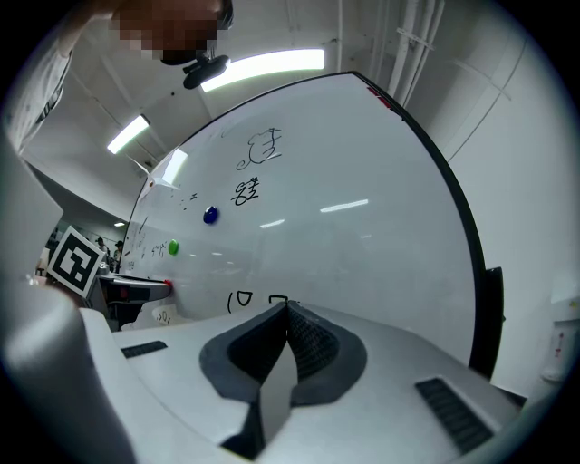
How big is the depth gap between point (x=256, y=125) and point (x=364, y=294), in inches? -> 6 inches
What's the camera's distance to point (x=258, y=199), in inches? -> 7 inches
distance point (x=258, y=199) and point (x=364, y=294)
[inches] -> 7 inches
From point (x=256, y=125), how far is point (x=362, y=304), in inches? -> 15 inches
